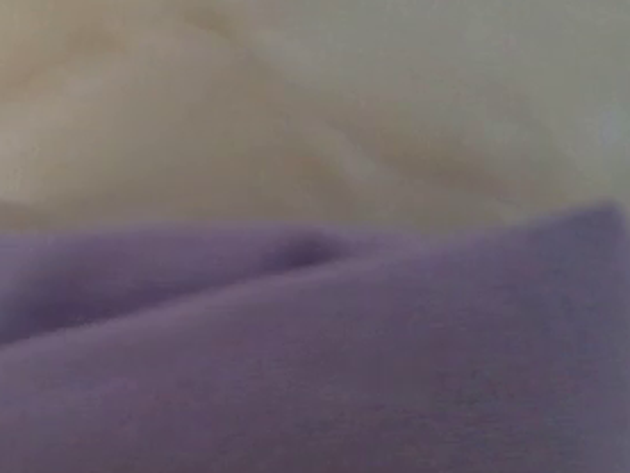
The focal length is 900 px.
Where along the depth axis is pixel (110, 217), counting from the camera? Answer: 10.0cm
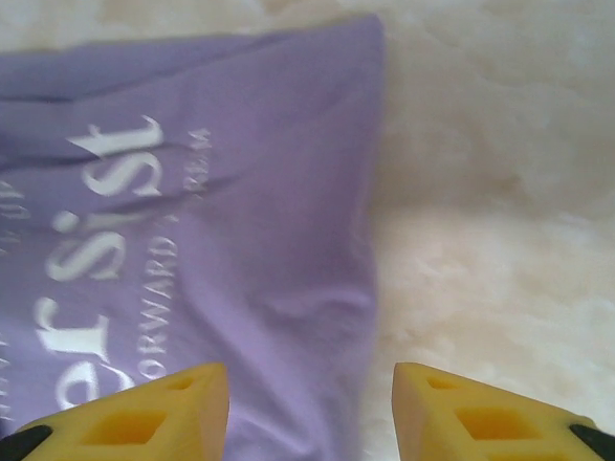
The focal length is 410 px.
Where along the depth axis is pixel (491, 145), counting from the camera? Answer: 19.1cm
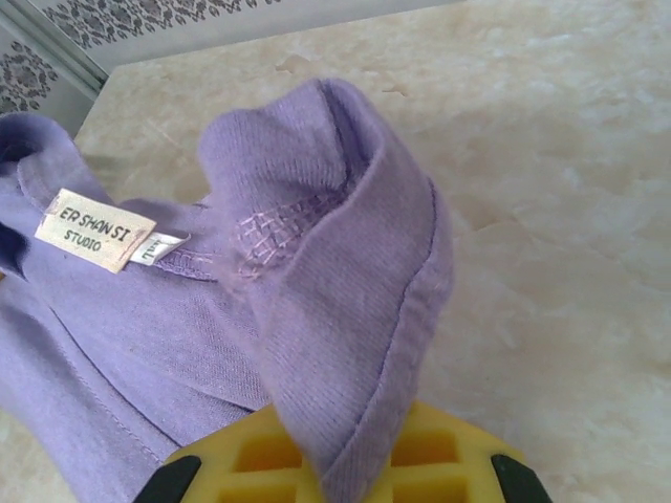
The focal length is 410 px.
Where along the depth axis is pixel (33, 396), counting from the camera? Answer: 15.1cm
